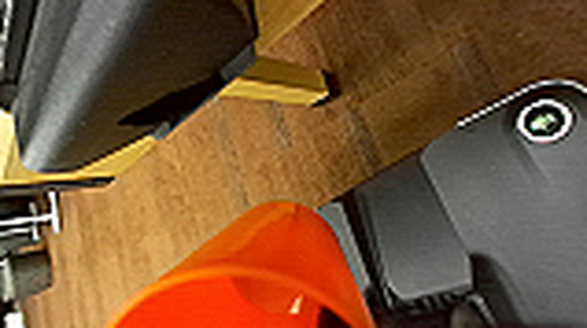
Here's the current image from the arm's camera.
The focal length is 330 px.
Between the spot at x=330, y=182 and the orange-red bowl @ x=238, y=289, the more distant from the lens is the spot at x=330, y=182.
